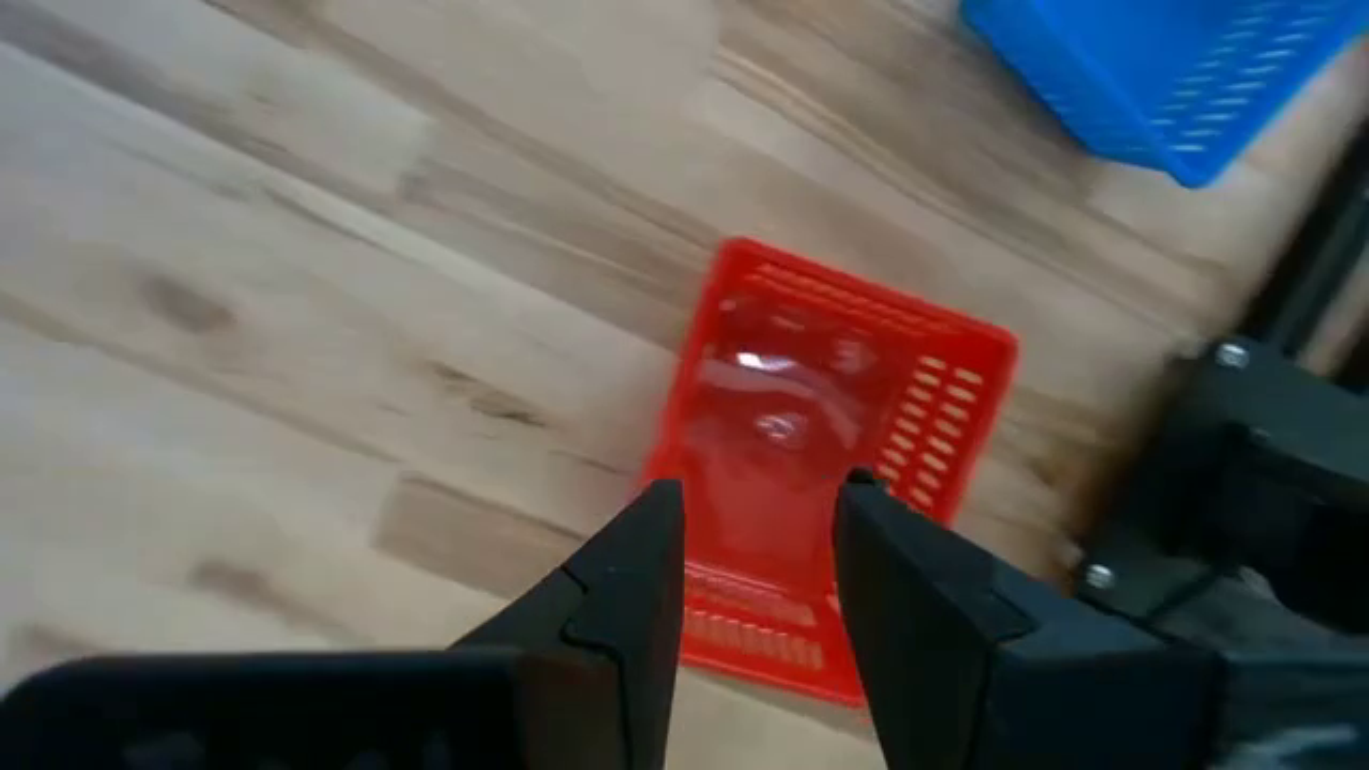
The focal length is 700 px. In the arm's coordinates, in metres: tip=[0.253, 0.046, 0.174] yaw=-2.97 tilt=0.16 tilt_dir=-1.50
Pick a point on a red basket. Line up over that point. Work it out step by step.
Red basket: pixel (839, 377)
Spot straight below the gripper: (722, 341)
Error right in the picture ~ 0.051 m
Error up in the picture ~ -0.016 m
Picture right, in the arm's axes = (cos(yaw), sin(yaw)) = (cos(-2.97), sin(-2.97)) = (-0.985, -0.171)
Picture up, in the arm's axes = (-sin(yaw), cos(yaw)) = (0.171, -0.985)
Move = error right * picture right + error up * picture up = 0.051 * (-0.985, -0.171) + (-0.016) * (0.171, -0.985) = (-0.053, 0.007) m
Target = tip + move = (0.253, 0.046) + (-0.053, 0.007) = (0.200, 0.053) m
Length of the move = sqrt((-0.053)**2 + 0.007**2) = 0.053 m
Lined up before the move (within 0.02 m)? 0.053 >= 0.02, so no
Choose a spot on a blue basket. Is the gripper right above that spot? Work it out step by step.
Blue basket: pixel (1166, 75)
Spot straight below the gripper: (722, 341)
Error right in the picture ~ 0.183 m
Error up in the picture ~ 0.109 m
Picture right, in the arm's axes = (cos(yaw), sin(yaw)) = (cos(-2.97), sin(-2.97)) = (-0.985, -0.171)
Picture up, in the arm's axes = (-sin(yaw), cos(yaw)) = (0.171, -0.985)
Move = error right * picture right + error up * picture up = 0.183 * (-0.985, -0.171) + 0.109 * (0.171, -0.985) = (-0.162, -0.139) m
Target = tip + move = (0.253, 0.046) + (-0.162, -0.139) = (0.091, -0.093) m
Length of the move = sqrt((-0.162)**2 + (-0.139)**2) = 0.213 m
Lined up (within 0.02 m)? 0.213 >= 0.02, so no
